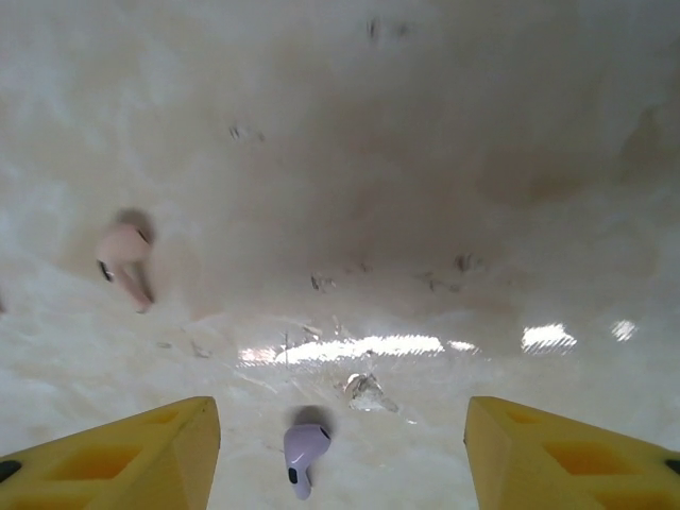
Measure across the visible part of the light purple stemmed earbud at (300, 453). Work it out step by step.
Actual span ~ 2.1 cm
Opposite edges: (290, 481), (313, 424)
Span in pixels = sqrt((313 - 290)**2 + (481 - 424)**2) = 61 px
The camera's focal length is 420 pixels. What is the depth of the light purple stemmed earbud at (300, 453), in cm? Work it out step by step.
Distance = focal length * actual span / span in pixels = 420 * 2.1 / 61 = 14.5 cm
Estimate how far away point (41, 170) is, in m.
0.153
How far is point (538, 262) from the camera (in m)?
0.121
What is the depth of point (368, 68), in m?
0.120
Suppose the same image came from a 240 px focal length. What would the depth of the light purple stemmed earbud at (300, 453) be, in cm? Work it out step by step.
Distance = focal length * actual span / span in pixels = 240 * 2.1 / 61 = 8.3 cm
